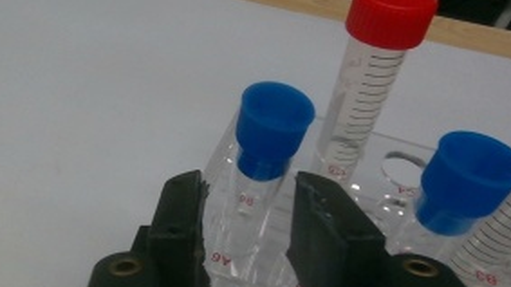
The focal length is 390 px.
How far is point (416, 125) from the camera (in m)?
0.261
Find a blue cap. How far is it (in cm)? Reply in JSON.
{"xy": [475, 170], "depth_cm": 7.8}
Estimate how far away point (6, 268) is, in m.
0.185
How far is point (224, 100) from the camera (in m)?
0.270
